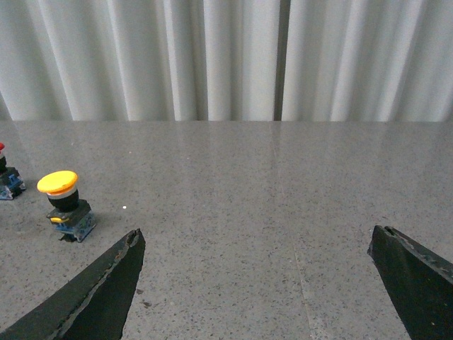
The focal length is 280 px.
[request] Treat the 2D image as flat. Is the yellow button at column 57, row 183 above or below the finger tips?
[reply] Above.
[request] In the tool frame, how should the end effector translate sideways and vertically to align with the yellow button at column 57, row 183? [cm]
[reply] Left by 18.4 cm, down by 8.5 cm.
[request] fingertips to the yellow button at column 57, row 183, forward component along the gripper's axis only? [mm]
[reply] Approx. 169 mm.
